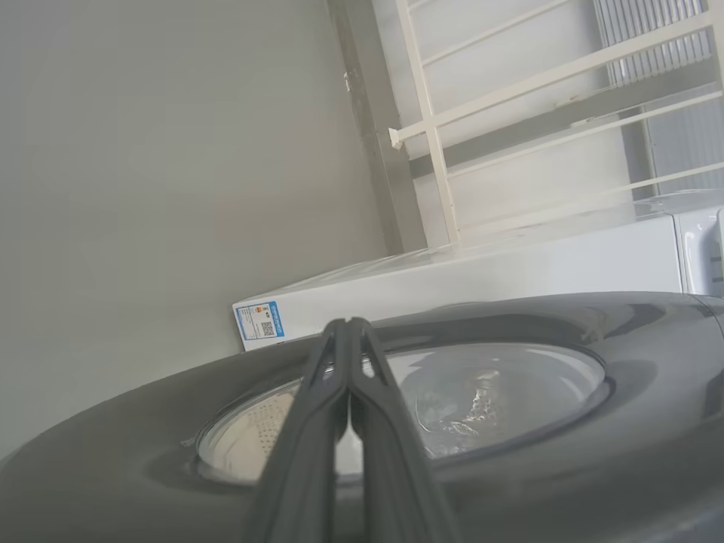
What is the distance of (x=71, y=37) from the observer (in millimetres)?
524

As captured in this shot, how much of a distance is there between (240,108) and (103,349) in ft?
1.828

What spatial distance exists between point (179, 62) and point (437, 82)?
2.433 feet

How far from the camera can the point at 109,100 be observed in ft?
1.840

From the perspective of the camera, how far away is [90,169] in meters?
0.520

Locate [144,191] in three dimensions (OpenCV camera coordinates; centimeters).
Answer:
(-35.4, -12.9, 58.6)

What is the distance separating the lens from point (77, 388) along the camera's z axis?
0.464 m

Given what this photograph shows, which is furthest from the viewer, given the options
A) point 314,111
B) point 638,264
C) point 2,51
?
point 314,111

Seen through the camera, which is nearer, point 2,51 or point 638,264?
point 638,264

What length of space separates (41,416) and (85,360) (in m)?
0.079

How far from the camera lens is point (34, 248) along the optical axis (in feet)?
1.478

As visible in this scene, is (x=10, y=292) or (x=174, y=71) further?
(x=174, y=71)

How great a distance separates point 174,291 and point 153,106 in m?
0.328

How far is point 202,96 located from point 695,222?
31.19 inches

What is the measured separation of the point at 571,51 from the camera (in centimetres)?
93.4

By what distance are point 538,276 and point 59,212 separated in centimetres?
61.7

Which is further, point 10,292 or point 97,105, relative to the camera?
point 97,105

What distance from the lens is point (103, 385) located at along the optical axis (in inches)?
19.34

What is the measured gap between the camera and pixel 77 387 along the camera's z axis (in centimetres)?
46.5

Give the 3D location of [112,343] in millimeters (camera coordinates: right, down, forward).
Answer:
(-353, 103, 511)

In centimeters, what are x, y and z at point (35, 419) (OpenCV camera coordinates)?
(-39.1, 17.8, 42.2)

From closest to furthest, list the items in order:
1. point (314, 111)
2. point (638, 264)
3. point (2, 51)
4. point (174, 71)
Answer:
point (638, 264), point (2, 51), point (174, 71), point (314, 111)

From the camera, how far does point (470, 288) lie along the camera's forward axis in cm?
45.1
